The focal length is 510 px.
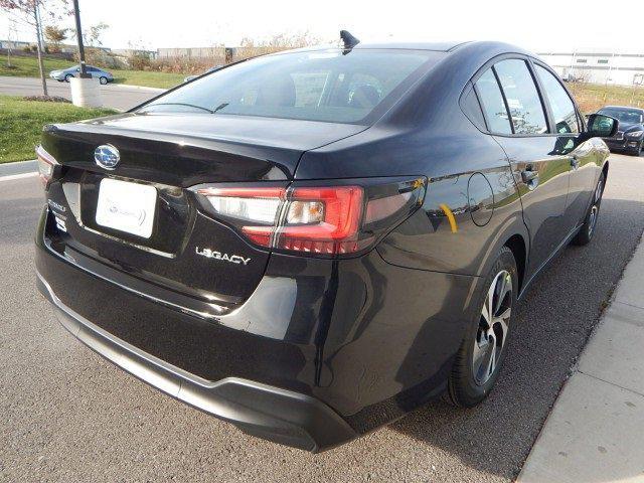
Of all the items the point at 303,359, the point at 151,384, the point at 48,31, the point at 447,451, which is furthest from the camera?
the point at 48,31

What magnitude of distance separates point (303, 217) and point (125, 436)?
136 centimetres

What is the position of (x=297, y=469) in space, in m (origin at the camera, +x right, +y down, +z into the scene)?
(-0.10, 0.89, 1.97)

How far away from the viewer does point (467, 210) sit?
1.89 metres

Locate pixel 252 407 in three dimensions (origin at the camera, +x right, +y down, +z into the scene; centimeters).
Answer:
(-22, 51, 155)

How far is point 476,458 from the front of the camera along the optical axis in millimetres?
2068

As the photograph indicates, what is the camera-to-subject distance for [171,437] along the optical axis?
212 centimetres

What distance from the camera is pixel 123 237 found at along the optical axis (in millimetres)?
1809

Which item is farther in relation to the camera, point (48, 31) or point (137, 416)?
point (48, 31)

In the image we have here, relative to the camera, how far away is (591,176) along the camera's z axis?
158 inches

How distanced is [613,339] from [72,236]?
302 centimetres

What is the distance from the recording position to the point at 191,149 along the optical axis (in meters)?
1.59

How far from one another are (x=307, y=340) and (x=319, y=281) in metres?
0.17

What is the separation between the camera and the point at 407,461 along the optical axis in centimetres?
204

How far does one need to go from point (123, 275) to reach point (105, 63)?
52.4 metres

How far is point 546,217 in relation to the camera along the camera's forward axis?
2883 millimetres

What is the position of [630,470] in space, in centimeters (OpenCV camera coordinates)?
(124, 92, 203)

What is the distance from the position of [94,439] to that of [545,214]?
2523mm

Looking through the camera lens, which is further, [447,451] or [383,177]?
[447,451]

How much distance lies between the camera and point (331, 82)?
233cm

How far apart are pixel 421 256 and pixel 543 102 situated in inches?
79.3

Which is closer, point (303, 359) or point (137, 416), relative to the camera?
point (303, 359)

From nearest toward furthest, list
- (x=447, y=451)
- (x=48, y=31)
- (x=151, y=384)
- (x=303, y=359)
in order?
(x=303, y=359)
(x=151, y=384)
(x=447, y=451)
(x=48, y=31)
